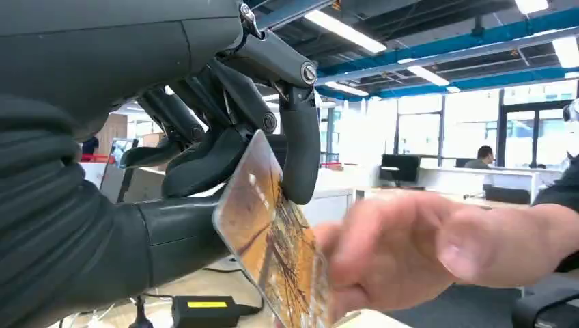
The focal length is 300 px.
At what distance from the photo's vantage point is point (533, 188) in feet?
6.566

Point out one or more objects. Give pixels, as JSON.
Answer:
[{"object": "card", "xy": [274, 257]}]

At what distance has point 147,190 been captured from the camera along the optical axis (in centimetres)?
142.7
